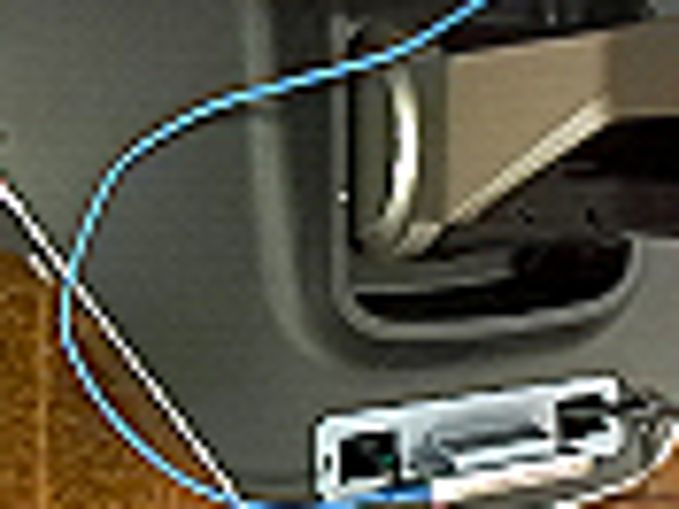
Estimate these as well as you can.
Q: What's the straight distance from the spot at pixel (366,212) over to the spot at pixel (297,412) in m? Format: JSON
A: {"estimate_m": 0.130}
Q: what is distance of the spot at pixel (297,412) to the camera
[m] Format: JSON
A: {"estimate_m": 0.415}
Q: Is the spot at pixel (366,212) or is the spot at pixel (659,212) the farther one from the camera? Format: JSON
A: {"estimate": "spot at pixel (366,212)"}
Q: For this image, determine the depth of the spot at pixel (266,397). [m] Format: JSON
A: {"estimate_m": 0.409}
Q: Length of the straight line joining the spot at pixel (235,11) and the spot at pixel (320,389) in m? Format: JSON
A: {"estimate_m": 0.223}
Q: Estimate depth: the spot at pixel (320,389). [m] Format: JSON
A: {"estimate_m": 0.419}
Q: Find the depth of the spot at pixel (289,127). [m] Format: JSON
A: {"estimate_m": 0.388}
